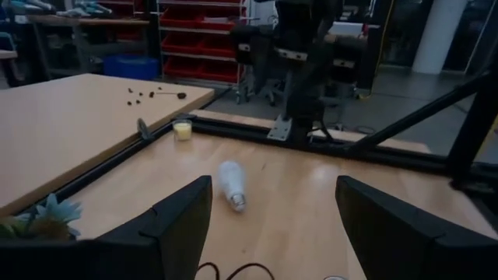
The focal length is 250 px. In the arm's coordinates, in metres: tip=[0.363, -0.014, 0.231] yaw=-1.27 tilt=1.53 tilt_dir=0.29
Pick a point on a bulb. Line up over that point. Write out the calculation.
Bulb: at (231, 182)
Going straight down, the gripper lands: below the image
Error right in the image ≈ -0.026 m
Error up in the image ≈ 0.301 m
Image right, in the arm's axes = (cos(yaw), sin(yaw)) = (cos(-1.27), sin(-1.27)) = (0.296, -0.955)
Image up, in the arm's axes = (-sin(yaw), cos(yaw)) = (0.955, 0.296)
Move = error right · image right + error up · image up = -0.026 · (0.296, -0.955) + 0.301 · (0.955, 0.296) = (0.280, 0.114) m
Goal = tip + move = (0.363, -0.014) + (0.280, 0.114) = (0.643, 0.100) m
Distance to move = √(0.280² + 0.114²) = 0.302 m
Lined up before moving (within 0.02 m)? 0.302 ≥ 0.02, so no
